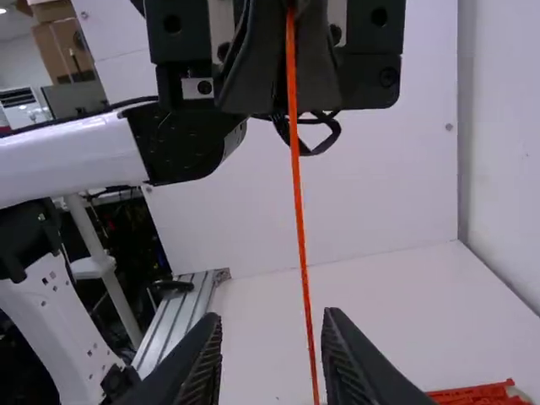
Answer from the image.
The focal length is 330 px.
Query: What's the z-distance of the spot at pixel (427, 278) from the camera? Use a full sentence.
Result: Seen from the camera, the spot at pixel (427, 278) lies at a depth of 755 millimetres.
Query: delta depth the spot at pixel (76, 78) vs the spot at pixel (427, 316)? Use a full sentence.
Result: How much farther the spot at pixel (76, 78) is than the spot at pixel (427, 316) from the camera: 1477 millimetres.
Query: Is the spot at pixel (204, 140) farther from the camera than the spot at pixel (506, 366), or is it the other way around? Use a full sentence.
Result: Between the spot at pixel (204, 140) and the spot at pixel (506, 366), the more distant from the lens is the spot at pixel (506, 366).
Query: How far back from the lens is the spot at pixel (405, 284)? Use a full sentence.
Result: Along the camera's viewing axis, the spot at pixel (405, 284) is 752 millimetres out.
Query: Depth reading at the spot at pixel (44, 36)? Use a full sentence.
Result: From the look of it, the spot at pixel (44, 36) is 2058 millimetres from the camera.
